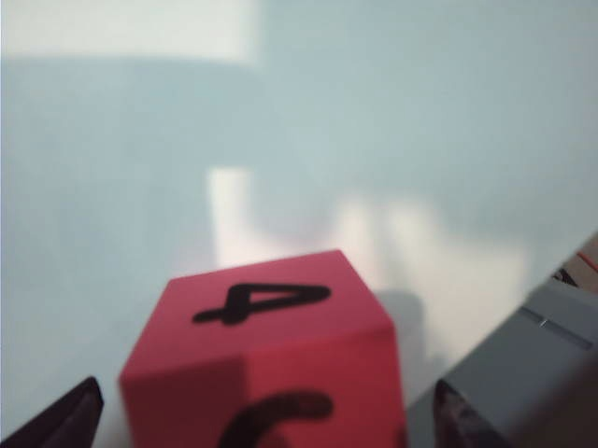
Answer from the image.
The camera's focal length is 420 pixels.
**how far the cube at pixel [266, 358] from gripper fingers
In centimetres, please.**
2.2 centimetres

